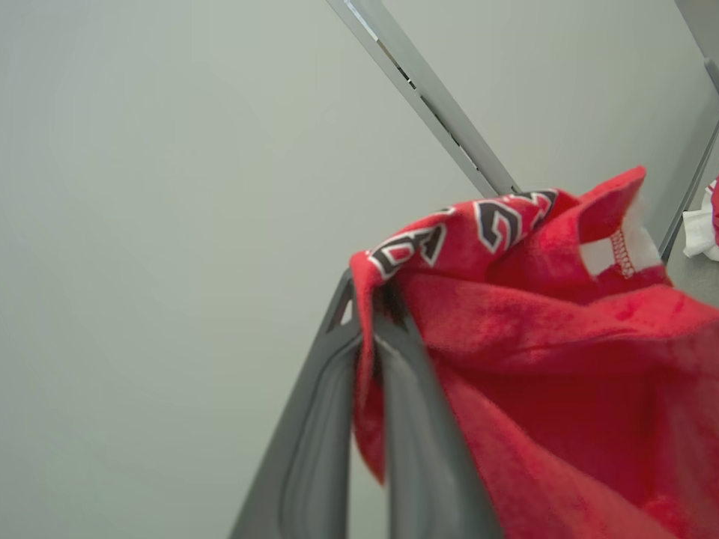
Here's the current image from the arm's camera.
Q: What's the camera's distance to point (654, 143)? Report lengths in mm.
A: 876 mm
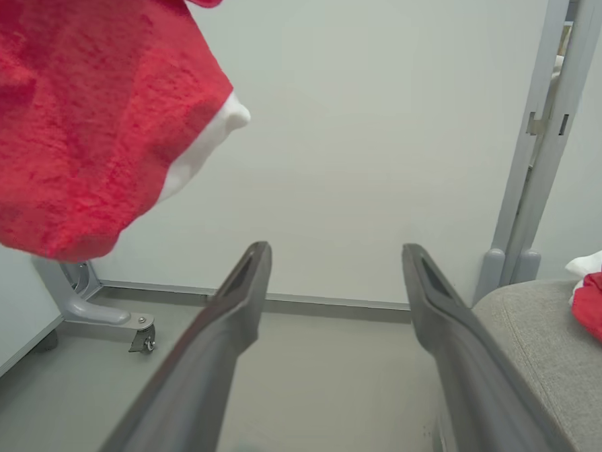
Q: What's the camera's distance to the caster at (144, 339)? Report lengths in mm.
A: 718 mm
